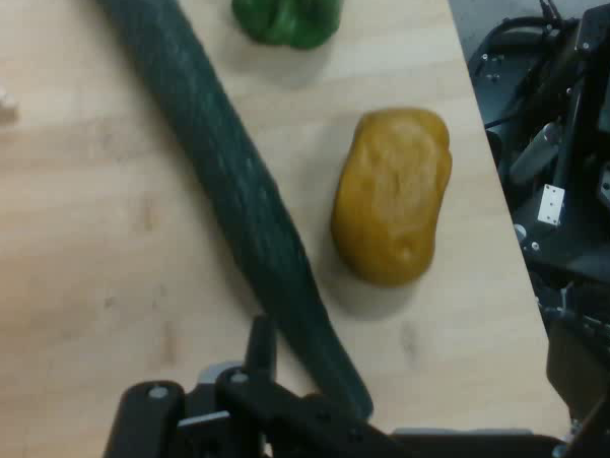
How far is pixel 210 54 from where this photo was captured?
363mm

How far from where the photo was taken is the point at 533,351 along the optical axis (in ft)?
1.06

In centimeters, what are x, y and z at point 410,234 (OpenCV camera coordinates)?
(5.0, 0.2, 29.1)

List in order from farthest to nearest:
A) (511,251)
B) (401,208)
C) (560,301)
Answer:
1. (560,301)
2. (511,251)
3. (401,208)

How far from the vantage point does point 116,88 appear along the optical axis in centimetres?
35.4

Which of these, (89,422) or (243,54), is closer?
(89,422)

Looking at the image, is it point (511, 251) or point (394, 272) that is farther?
point (511, 251)

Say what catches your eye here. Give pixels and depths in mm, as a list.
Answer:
- cucumber (229, 193): 305 mm

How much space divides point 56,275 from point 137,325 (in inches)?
2.02

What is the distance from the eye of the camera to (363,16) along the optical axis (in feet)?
1.22

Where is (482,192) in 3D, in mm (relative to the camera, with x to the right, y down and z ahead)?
(100, -21, 345)

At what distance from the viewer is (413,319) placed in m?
0.33

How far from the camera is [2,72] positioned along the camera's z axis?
35.5cm

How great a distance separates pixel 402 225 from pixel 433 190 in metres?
0.02

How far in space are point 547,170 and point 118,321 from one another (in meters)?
0.59

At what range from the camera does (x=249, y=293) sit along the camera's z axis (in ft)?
1.07

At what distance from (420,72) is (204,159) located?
0.467 feet

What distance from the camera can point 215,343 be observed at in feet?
1.05
